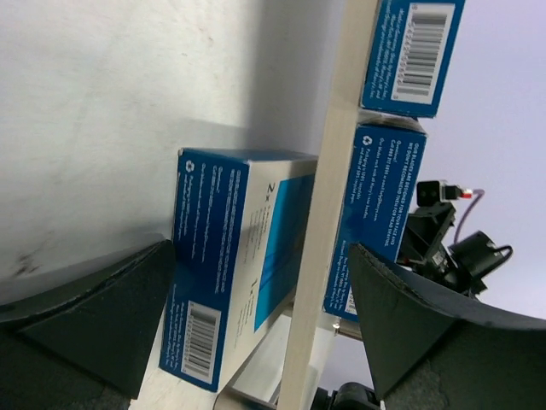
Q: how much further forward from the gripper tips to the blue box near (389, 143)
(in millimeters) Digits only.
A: 50
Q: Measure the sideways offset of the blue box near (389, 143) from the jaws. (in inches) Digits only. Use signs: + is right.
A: 2.5
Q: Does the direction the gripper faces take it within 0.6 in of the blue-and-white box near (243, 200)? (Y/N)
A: N
